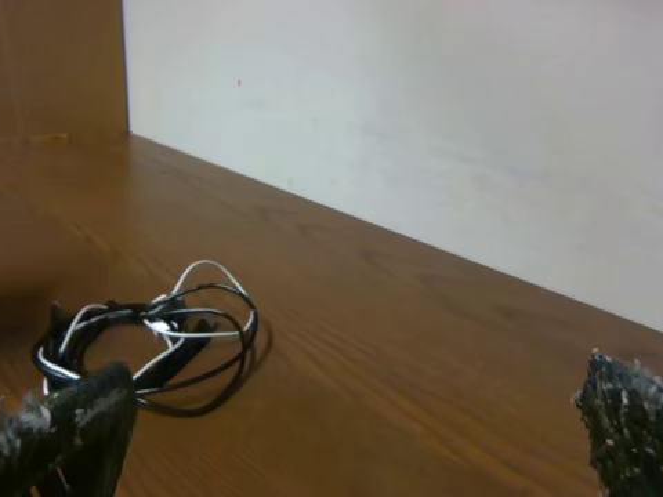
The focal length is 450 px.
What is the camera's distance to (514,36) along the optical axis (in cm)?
51.6

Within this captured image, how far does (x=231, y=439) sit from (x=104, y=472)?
25.2 centimetres

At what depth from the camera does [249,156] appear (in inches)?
32.46

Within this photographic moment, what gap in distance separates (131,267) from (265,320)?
0.18 metres

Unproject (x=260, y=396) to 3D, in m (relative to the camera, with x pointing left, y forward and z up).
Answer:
(0.056, 0.357, -0.117)

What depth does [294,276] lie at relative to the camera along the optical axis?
531 mm

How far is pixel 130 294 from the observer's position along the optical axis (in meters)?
0.46

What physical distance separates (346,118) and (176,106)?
417 mm

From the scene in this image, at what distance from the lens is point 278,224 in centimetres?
65.8

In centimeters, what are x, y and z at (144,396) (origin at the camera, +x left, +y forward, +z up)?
(14.1, 34.3, -11.2)

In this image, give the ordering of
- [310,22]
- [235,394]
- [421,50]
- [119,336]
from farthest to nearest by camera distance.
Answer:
[310,22], [421,50], [119,336], [235,394]

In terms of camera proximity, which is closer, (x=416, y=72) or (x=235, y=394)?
(x=235, y=394)

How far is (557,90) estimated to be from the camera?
19.80 inches

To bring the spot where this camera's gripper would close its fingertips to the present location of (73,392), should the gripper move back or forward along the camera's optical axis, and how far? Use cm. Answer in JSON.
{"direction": "back", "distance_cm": 1.7}

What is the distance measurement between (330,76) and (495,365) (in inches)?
18.83

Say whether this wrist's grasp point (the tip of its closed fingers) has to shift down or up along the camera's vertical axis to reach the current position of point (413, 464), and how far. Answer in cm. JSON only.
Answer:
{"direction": "down", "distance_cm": 11.8}

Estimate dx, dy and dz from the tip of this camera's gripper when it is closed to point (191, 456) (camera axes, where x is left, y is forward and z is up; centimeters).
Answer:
(9.7, 20.7, -10.4)

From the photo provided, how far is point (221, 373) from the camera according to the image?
374mm

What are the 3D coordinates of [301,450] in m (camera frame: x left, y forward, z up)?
(0.021, 0.315, -0.142)

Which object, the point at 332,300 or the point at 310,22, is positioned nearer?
the point at 332,300

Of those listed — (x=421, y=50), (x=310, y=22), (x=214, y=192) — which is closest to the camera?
(x=421, y=50)

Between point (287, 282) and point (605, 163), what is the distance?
0.39 metres

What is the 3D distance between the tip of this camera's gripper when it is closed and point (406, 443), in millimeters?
264

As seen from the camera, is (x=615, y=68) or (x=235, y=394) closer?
(x=235, y=394)

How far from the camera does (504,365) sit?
42.2 cm

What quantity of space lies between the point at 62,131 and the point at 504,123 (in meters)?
0.85

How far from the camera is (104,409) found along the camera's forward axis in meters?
0.08
